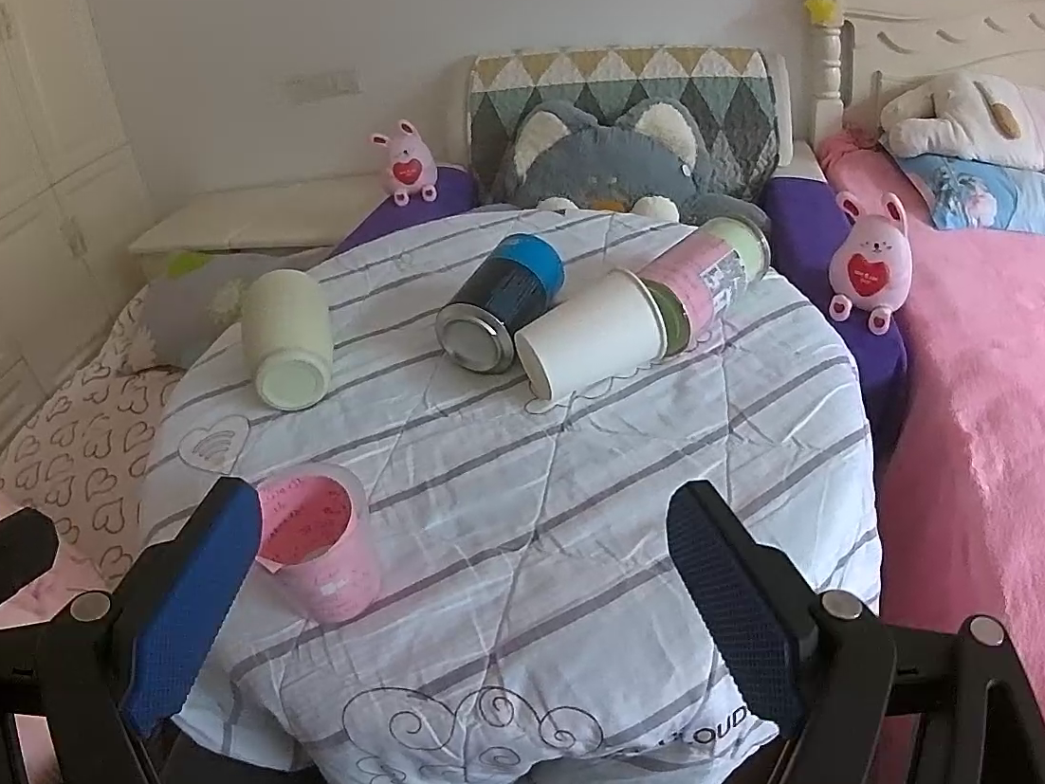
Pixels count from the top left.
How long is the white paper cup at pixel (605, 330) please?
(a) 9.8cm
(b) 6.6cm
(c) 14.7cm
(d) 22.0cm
(a)
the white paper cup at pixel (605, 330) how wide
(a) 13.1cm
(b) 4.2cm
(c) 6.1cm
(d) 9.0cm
(c)
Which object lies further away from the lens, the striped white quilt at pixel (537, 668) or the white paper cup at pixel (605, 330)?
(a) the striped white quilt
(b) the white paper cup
(b)
